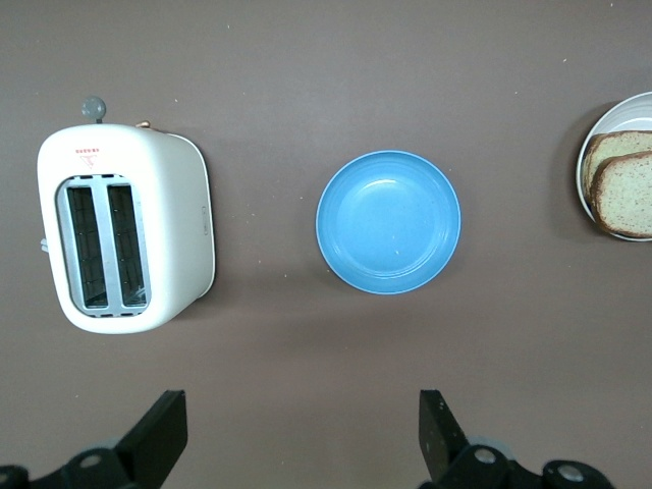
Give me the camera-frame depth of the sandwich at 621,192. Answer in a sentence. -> The camera is 512 mm from the sandwich at 621,192.
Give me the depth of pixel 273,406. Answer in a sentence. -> The camera is 608 mm from pixel 273,406.
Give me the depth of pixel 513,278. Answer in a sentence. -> The camera is 575 mm from pixel 513,278.
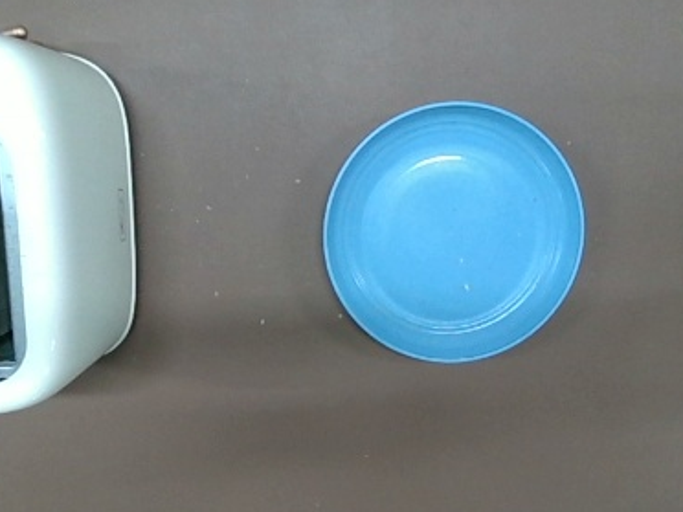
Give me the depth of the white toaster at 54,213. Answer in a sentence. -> The camera is 401 mm from the white toaster at 54,213.
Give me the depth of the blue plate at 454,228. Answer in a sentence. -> The camera is 556 mm from the blue plate at 454,228.
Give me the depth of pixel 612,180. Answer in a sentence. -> The camera is 561 mm from pixel 612,180.
